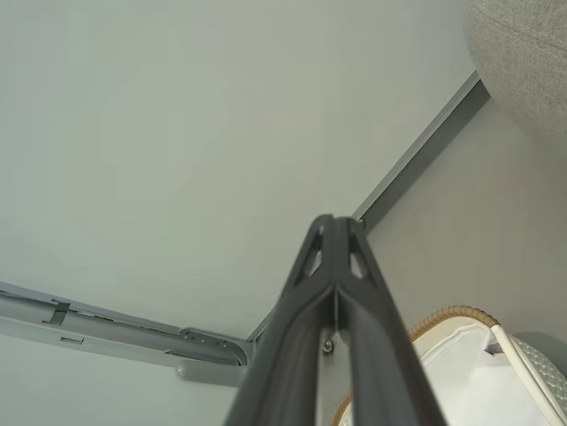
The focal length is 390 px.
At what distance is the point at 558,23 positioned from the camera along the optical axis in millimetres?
204

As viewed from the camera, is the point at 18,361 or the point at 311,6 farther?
the point at 18,361

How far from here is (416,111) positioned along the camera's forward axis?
654 mm

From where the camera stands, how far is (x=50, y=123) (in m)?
0.605

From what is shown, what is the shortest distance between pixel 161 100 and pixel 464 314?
0.508m

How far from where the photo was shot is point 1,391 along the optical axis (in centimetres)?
63.0

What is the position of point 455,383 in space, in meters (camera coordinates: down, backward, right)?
(0.208, -0.465, 0.209)

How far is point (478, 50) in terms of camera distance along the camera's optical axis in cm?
30.7

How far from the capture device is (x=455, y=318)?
1.363 feet

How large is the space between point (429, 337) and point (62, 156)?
0.598 metres

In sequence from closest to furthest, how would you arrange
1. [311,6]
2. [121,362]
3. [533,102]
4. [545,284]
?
[533,102]
[545,284]
[311,6]
[121,362]

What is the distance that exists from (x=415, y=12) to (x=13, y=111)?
60.8cm

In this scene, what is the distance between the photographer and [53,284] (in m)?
0.801

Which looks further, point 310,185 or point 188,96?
point 310,185

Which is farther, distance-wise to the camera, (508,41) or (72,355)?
(72,355)

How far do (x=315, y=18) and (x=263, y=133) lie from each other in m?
0.196

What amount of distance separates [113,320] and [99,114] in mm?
473

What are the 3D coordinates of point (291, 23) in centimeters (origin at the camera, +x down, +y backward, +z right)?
(-27.3, -55.2, 1.1)

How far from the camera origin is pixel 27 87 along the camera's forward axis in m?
0.569

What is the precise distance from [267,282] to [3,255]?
491 millimetres

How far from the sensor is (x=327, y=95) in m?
0.621

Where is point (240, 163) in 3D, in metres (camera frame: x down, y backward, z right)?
(-0.086, -0.681, -0.072)

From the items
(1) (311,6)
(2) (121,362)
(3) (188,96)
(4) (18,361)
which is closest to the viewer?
(1) (311,6)
